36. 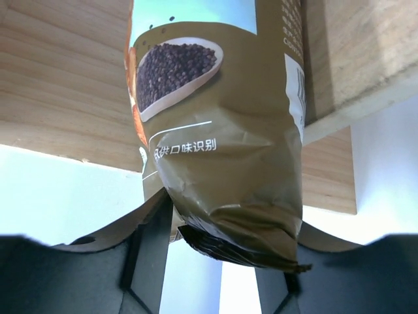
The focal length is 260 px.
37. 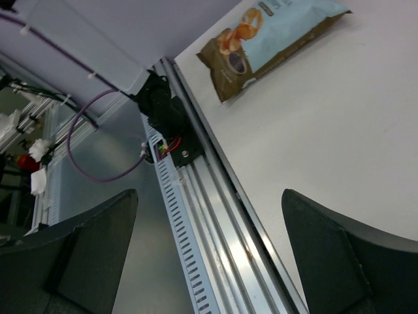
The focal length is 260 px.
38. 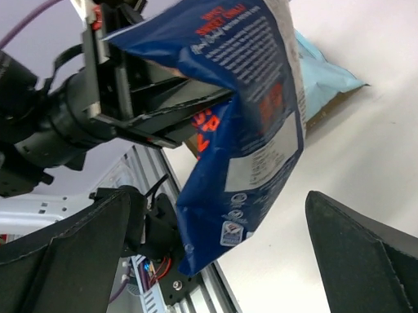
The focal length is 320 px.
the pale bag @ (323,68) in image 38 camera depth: 16.3 in
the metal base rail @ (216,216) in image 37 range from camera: 16.9 in
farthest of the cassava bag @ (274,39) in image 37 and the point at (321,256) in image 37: the cassava bag @ (274,39) in image 37
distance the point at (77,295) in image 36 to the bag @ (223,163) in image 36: 2.1 in
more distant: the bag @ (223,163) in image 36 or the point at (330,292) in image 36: the bag @ (223,163) in image 36
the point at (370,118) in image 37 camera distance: 14.3 in
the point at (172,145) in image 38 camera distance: 9.8 in
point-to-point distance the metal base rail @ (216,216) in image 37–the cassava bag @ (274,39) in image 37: 12.8 in
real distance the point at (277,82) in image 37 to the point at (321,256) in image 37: 17.3 in
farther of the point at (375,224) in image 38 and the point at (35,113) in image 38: the point at (35,113) in image 38
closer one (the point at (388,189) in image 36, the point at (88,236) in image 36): the point at (88,236) in image 36
